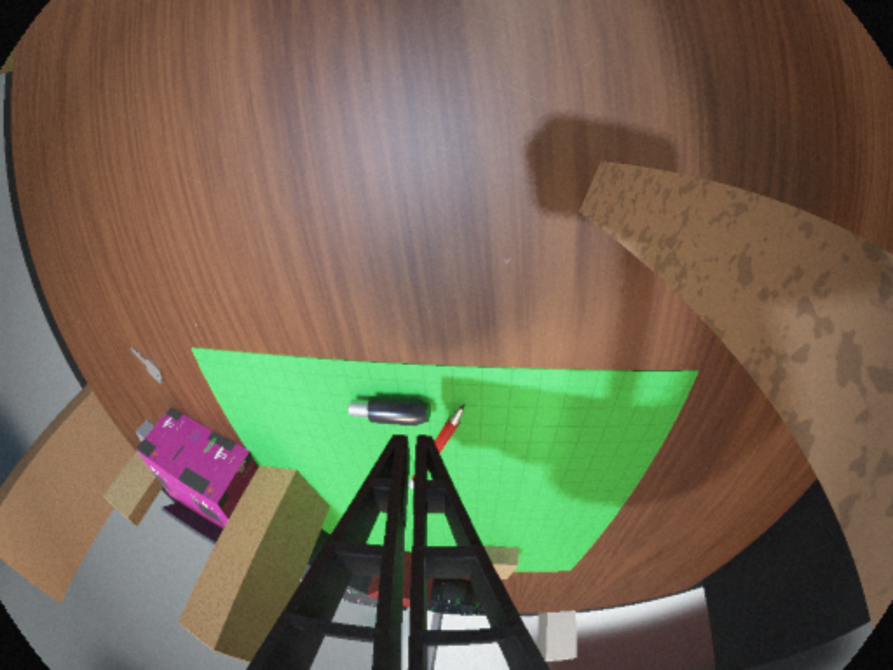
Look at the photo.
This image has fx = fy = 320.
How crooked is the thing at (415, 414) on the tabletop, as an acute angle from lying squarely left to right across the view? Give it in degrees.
5 degrees
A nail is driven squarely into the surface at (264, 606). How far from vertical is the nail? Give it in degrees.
90 degrees
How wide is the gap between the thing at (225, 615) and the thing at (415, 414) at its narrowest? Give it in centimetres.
12.3 cm
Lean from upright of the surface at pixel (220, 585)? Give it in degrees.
0 degrees
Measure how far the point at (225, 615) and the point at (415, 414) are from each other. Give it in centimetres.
20.7 cm
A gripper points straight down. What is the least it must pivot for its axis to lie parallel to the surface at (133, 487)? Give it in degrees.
0 degrees
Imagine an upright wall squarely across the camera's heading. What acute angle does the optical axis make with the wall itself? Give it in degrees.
33 degrees
